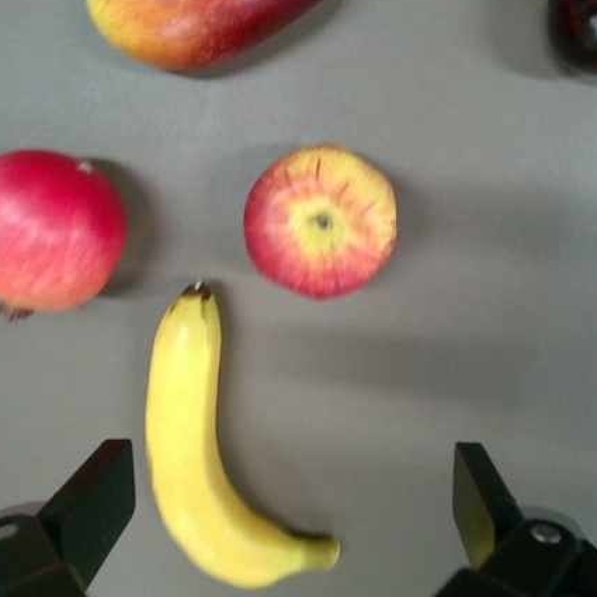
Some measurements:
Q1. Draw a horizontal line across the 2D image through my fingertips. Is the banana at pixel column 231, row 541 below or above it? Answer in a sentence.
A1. In the 2D image, the banana at pixel column 231, row 541 is below the fingertips.

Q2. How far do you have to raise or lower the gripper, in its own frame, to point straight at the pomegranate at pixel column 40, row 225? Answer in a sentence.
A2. The up/down move of the end effector in its own frame that lines it up with the pomegranate at pixel column 40, row 225 is 73 mm up.

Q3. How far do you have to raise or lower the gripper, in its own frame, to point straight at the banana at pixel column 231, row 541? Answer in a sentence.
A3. The up/down move of the end effector in its own frame that lines it up with the banana at pixel column 231, row 541 is 108 mm down.

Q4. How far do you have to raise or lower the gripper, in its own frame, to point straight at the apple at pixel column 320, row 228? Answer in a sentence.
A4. The up/down move of the end effector in its own frame that lines it up with the apple at pixel column 320, row 228 is 72 mm up.

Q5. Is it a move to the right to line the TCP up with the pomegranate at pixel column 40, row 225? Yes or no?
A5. no

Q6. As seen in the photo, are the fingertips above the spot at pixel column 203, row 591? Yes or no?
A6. Yes.

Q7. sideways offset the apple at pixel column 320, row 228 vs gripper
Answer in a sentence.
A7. Centering the tool tip on the apple at pixel column 320, row 228 calls for a sideways translation of 7 mm to the right.

